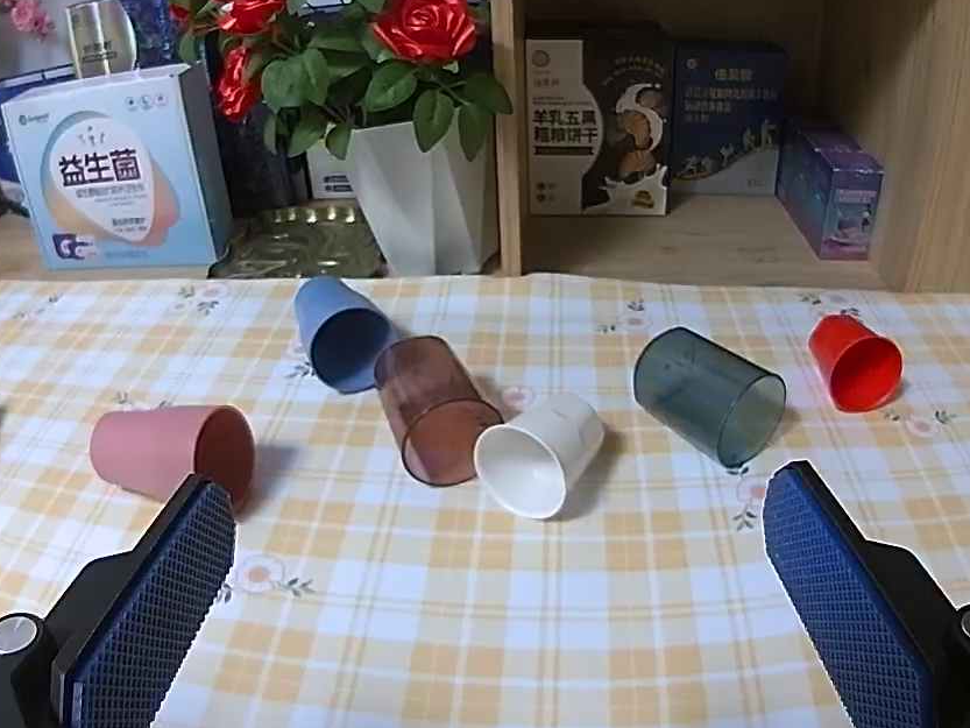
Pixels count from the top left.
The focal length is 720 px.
How much jaw opening does the white cup near (533, 457) require in centimeters? Number only. 5.8
what depth is the brown cup near (436, 410) at
I need it in centimeters. Number only. 43.4
Actual length of the brown cup near (436, 410), please. I need it in centimeters. Number only. 10.4
What's the end-to-end length of the white cup near (533, 457) in centimeters? Number only. 8.3
Tell me how far into the scene the pink cup near (151, 452) sits, measured from the camera. I need it in centimeters. Number only. 41.3
